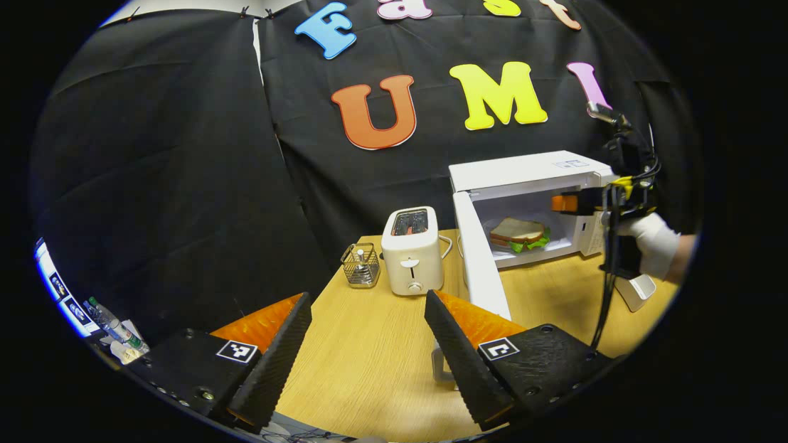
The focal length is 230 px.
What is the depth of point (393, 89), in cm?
70.0
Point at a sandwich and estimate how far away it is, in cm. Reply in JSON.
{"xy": [519, 234], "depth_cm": 45.0}
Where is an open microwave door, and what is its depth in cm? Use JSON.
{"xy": [480, 261], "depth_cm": 19.5}
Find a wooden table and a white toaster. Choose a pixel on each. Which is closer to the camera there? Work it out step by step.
Wooden table: pixel (359, 366), depth ~ 29.1 cm
White toaster: pixel (412, 249), depth ~ 40.7 cm
Depths: 29.1 < 40.7
Answer: wooden table
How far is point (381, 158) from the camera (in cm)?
77.8
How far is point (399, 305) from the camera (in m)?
0.435
